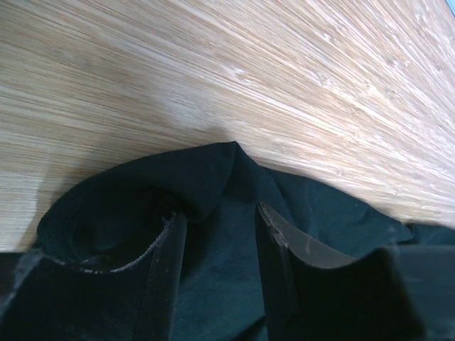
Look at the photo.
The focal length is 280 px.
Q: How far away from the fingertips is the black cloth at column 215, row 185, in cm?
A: 1.2 centimetres.
